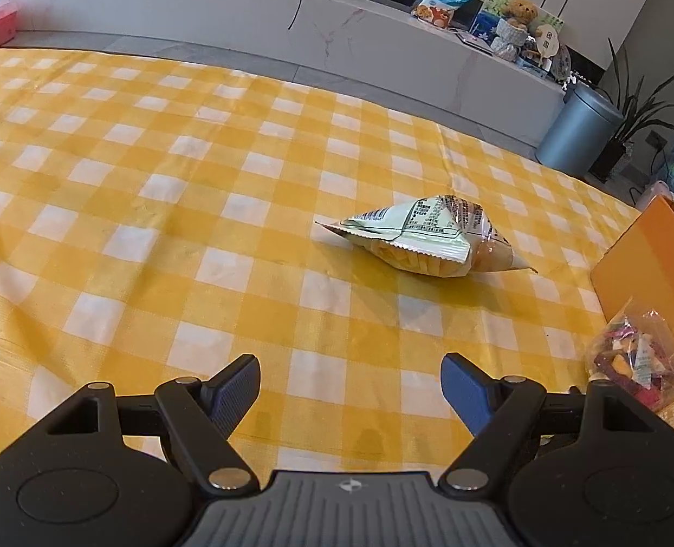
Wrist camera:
The blue snack bag at pixel [442, 1] or the orange box at pixel [673, 276]: which one is farther away from the camera?
Answer:
The blue snack bag sits farther back.
what is the distance from camera to the grey bin at pixel [578, 131] minus the distance to pixel [272, 379]
Report lengths in centimetres.
Answer:
110.7 cm more distance.
Looking at this photo, is pixel [116, 55] or pixel [79, 30] farther from where the picture was taken?
Answer:
Pixel [79, 30] is deeper.
Would you say the white marble console at pixel [251, 17] lies more than 65 cm from where the camera is?
Answer:
yes
Pixel [552, 241] or pixel [529, 302]: which one is nearer the camera?
Answer:
Pixel [529, 302] is closer to the camera.
Find the depth of pixel [73, 365]. Report lengths in centimetres.
Answer:
I'd estimate 16.3 cm.
Along the viewing direction, how far away is pixel [526, 24] in centimetres?
Answer:
Around 131.0 cm.
Judging from the image, how far is the blue snack bag at pixel [442, 1] from the white marble console at pixel [251, 17] in centimetres?
Answer:
Looks like 75.4 cm.
